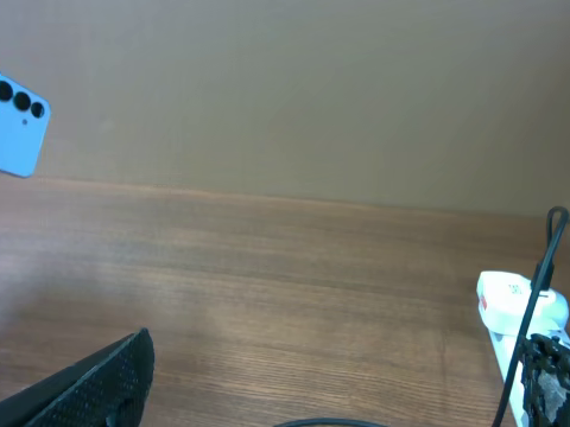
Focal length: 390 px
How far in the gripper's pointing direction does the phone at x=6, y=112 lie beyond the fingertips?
To be level with the phone at x=6, y=112, the gripper must still advance 21.9cm.
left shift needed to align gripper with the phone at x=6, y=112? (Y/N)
Y
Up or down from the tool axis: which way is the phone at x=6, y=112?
To aim directly at the phone at x=6, y=112, the end effector must shift, in its own frame, up.
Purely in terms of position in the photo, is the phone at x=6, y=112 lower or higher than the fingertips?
The phone at x=6, y=112 is higher in the photo.
